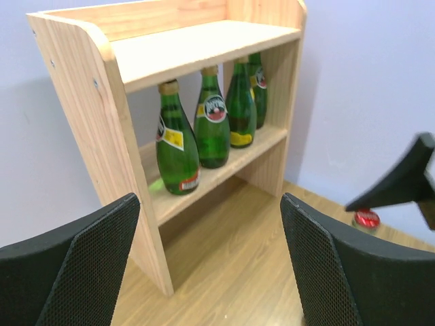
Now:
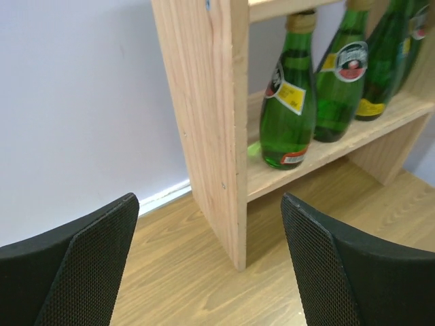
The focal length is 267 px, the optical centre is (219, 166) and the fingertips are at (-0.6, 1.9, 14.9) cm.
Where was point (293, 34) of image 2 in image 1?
[165, 96]
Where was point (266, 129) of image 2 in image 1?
[163, 166]
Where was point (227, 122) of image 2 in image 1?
[126, 162]
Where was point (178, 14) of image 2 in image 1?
[75, 88]
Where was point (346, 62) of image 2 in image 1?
[212, 109]
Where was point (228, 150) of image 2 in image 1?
[132, 185]
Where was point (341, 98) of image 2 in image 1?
[215, 134]
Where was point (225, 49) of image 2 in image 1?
[113, 111]
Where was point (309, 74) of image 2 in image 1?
[182, 120]
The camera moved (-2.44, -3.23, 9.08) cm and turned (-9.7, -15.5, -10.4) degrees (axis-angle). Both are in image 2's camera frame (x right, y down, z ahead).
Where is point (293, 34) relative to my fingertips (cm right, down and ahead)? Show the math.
Same point in image 1: (165, 96)
Lens distortion: small
With the camera's turn undone = (165, 96) rotated by (9.7, 15.5, 10.4) degrees = (255, 44)
Parallax in x = 255 - 293 = -38 px
Pixels from centre = 255 - 219 = 36 px
Depth = (focal length * move right - pixels from centre * move ahead) / parallax = (267 * (-2.44) - 36 * 9.08) / (-38) = (-651.48 - 326.88) / (-38) = -978.36 / (-38) = 25.7 cm
Right of the camera ≈ 7.3 cm
Down from the camera ≈ -12.9 cm
From the fingertips = (right, down, depth) - fingertips = (7.3, -12.9, 25.7) - (-0.6, 1.9, 14.9) = (7.9, -14.8, 10.8) cm
Between the fingers? no
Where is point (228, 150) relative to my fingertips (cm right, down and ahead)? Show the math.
Same point in image 1: (132, 185)
Lens distortion: small
With the camera's turn undone = (132, 185) rotated by (9.7, 15.5, 10.4) degrees = (209, 131)
Parallax in x = 209 - 228 = -19 px
Pixels from centre = 209 - 219 = -10 px
Depth = (focal length * move right - pixels from centre * move ahead) / parallax = (267 * (-2.44) - (-10) * 9.08) / (-19) = (-651.48 - (-90.8)) / (-19) = -560.68 / (-19) = 29.5 cm
Right of the camera = (x - centre x) * depth / focal length = (228 - 219) * 29.5 / 267 = 1.0 cm
Down from the camera = (y - centre y) * depth / focal length = (150 - 166) * 29.5 / 267 = -1.8 cm
From the fingertips = (right, down, depth) - fingertips = (1.0, -1.8, 29.5) - (-0.6, 1.9, 14.9) = (1.6, -3.7, 14.6) cm
Between the fingers? no
